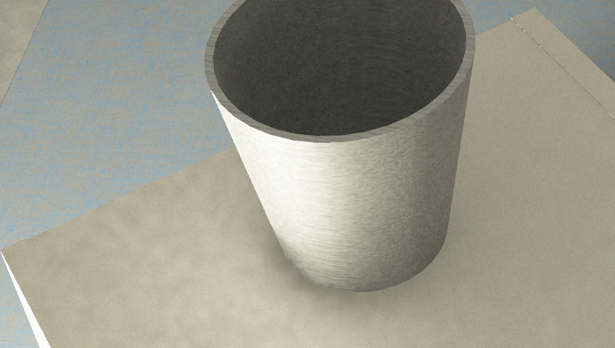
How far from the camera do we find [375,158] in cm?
47.1

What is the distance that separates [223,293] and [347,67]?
0.311 feet

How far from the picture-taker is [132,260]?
56.0 cm

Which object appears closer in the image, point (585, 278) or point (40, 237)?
point (585, 278)

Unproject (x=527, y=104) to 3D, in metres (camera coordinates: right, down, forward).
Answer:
(0.087, -0.028, 0.592)

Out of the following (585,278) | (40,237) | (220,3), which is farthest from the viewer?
(220,3)

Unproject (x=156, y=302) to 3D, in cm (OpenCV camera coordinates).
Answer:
(-5.5, 4.7, 54.4)

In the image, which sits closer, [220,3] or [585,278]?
[585,278]

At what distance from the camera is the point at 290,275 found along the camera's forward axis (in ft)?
1.79

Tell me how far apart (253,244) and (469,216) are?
0.08m

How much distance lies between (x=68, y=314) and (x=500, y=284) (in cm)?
15.7

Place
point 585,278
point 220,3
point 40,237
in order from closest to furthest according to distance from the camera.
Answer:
point 585,278, point 40,237, point 220,3

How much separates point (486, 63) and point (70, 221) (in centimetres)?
18.0

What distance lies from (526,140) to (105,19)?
2.673 feet

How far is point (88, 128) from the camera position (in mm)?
1243

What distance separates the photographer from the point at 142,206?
578mm

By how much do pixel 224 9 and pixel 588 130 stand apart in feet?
2.57

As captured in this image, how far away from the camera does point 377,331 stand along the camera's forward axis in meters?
0.52

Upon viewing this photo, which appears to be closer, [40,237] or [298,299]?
[298,299]

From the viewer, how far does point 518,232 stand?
547 millimetres

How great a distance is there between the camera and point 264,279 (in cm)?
54.6

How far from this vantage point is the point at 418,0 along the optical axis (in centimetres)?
51.7

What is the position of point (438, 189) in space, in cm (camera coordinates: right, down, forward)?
(4.5, 0.5, 50.7)
